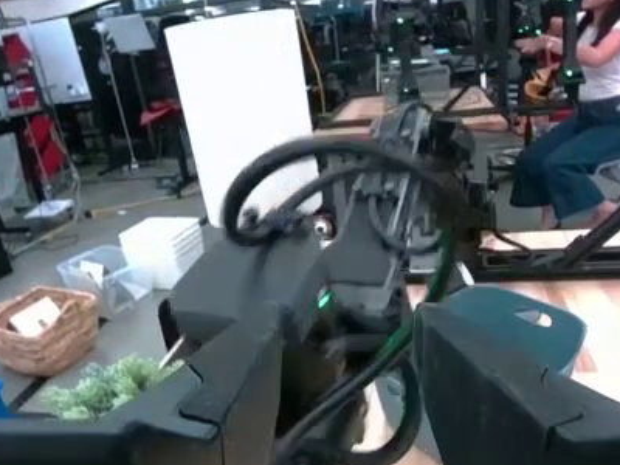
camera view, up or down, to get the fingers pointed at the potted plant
down
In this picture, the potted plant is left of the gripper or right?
left
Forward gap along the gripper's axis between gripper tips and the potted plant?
24.7 cm
